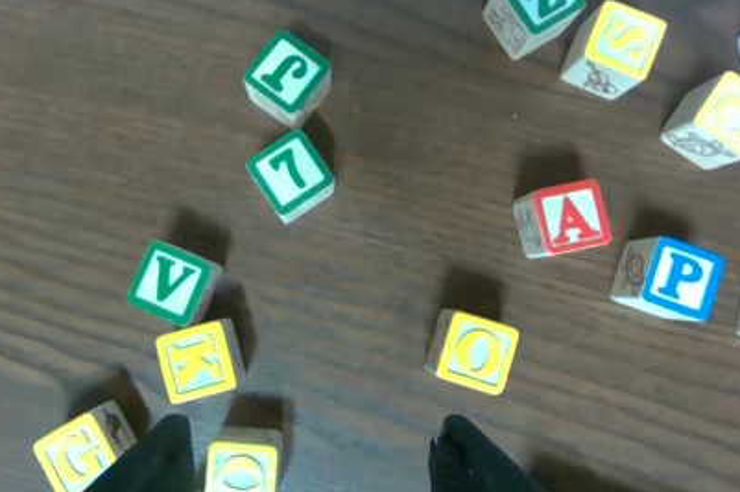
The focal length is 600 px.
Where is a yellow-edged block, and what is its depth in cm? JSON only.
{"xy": [200, 356], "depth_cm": 26.0}
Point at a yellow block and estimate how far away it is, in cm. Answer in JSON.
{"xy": [626, 35], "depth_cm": 26.8}
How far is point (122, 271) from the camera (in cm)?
29.5
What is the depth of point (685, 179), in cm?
29.2
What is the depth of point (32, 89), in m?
0.304
